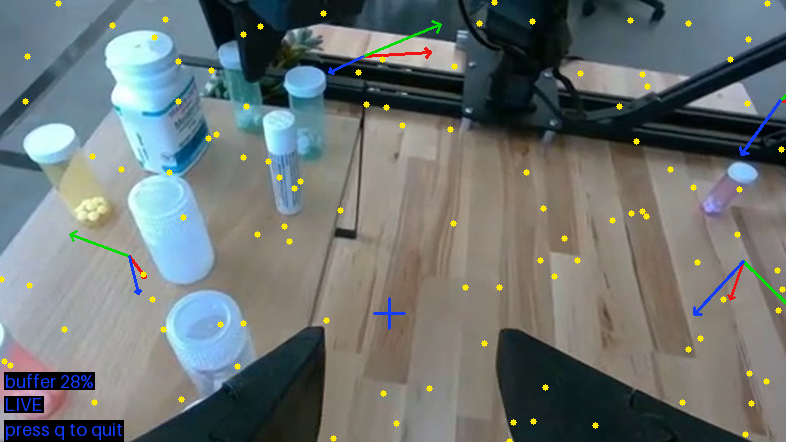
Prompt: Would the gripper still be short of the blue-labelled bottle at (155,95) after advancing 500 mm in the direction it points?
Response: no

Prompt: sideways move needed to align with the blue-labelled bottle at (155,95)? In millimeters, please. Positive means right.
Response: -148

